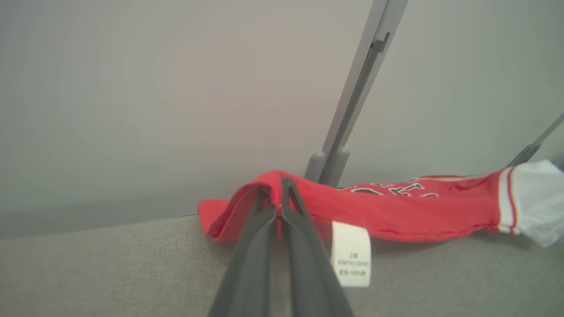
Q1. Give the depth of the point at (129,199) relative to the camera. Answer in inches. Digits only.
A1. 15.0

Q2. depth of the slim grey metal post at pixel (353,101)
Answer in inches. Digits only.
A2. 17.8

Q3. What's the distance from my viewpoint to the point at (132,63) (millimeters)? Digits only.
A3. 264

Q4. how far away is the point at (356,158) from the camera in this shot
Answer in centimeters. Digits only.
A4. 56.7

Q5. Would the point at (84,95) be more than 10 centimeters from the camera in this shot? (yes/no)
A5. yes

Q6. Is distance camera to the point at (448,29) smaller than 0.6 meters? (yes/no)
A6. yes

